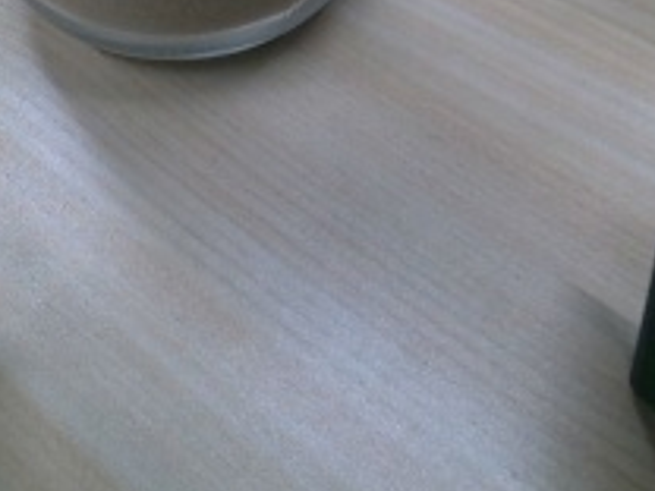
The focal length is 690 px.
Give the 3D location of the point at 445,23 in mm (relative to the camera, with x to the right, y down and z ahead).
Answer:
(25, -47, 147)

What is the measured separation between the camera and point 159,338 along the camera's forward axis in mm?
109

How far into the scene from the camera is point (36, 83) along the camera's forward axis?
127 millimetres

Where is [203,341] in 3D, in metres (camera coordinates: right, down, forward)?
(-0.020, 0.016, 0.110)

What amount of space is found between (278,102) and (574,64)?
6.2 centimetres

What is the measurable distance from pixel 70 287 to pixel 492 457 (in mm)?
72

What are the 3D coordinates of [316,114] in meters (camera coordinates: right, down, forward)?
(-0.002, -0.025, 0.133)

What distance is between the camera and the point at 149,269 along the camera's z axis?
0.374ft

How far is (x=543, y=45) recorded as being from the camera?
0.484 feet

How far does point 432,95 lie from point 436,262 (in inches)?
1.44

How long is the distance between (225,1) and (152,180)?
0.114 feet

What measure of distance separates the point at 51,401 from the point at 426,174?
7.6 cm

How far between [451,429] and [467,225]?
0.04m

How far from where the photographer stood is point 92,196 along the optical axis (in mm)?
118

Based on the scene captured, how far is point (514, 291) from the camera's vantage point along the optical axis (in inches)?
4.79

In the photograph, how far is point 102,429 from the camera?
0.334 feet

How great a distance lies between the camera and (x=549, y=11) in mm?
152

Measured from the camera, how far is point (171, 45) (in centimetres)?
12.7
